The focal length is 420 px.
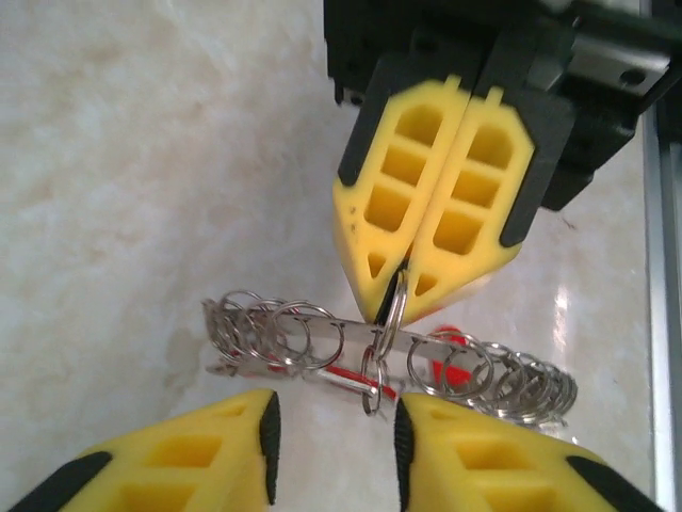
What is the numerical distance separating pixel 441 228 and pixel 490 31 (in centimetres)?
5.4

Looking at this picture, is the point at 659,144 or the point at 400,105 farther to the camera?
the point at 659,144

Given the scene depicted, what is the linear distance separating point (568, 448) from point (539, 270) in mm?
232

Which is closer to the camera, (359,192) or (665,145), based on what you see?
(359,192)

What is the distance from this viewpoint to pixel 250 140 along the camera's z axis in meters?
0.345

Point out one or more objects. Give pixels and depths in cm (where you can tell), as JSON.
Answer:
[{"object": "bench", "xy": [128, 159], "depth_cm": 34.7}, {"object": "small red-headed key", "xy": [453, 371]}, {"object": "spiky silvery metal keyring", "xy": [309, 336]}]

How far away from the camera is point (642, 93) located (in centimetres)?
11.9

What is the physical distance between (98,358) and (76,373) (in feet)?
0.053

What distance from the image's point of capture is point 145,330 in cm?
28.0

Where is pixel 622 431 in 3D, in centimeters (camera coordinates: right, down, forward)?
(16.1, 9.6, 23.1)

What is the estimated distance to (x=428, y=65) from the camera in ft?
0.363

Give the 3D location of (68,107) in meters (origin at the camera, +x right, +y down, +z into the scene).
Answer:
(-0.243, -0.139, 0.379)

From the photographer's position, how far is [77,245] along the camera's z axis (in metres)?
0.313

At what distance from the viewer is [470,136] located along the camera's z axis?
106 millimetres

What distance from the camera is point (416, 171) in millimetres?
111

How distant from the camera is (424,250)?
0.106 m

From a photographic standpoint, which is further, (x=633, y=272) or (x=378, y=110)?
(x=633, y=272)

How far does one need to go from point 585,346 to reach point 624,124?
16.9 cm
